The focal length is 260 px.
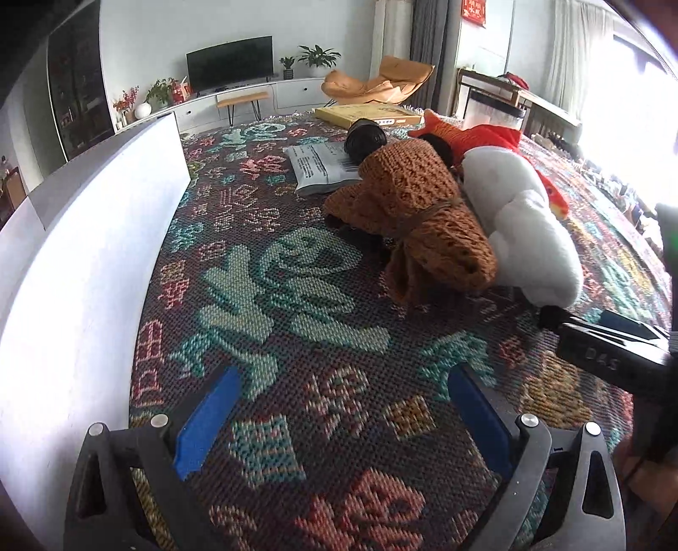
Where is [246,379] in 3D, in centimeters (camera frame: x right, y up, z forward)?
(-5.1, -4.7, 12.8)

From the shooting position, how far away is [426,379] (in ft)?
0.43

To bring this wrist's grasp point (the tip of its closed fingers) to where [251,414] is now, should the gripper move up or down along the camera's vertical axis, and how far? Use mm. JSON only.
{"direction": "down", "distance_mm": 28}

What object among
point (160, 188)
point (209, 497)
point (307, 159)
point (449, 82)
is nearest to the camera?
point (209, 497)

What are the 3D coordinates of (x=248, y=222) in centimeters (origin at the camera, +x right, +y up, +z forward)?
(-8.1, 5.9, 20.9)

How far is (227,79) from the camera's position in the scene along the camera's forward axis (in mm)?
1771

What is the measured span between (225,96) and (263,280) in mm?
2689

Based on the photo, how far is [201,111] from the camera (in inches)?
71.07

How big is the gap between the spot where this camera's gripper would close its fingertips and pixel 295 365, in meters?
0.03

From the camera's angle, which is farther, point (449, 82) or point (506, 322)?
point (449, 82)

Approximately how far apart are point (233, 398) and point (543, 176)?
34.6cm

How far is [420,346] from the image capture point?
145 mm

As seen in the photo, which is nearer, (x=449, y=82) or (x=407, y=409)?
(x=407, y=409)

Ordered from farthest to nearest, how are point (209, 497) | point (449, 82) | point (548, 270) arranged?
point (449, 82) → point (548, 270) → point (209, 497)

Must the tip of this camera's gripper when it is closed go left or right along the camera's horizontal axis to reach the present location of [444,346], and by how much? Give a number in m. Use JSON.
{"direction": "right", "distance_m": 0.061}

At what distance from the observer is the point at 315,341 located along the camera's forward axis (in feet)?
0.47

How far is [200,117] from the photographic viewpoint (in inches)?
72.69

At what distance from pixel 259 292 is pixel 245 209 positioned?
3.97 inches

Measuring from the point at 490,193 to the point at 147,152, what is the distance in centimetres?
28.5

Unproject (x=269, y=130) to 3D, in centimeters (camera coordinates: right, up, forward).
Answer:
(-12.8, 28.3, 38.4)

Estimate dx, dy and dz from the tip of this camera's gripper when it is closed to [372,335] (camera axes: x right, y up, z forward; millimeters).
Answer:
(18, 9, 18)

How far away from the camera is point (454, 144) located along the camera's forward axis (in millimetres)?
258

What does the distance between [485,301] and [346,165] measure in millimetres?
177

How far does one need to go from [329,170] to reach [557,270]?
0.20 m

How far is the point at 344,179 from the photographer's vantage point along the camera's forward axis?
0.22 metres

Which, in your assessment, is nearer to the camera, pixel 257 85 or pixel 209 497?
pixel 209 497

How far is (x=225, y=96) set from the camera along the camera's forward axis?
1792mm
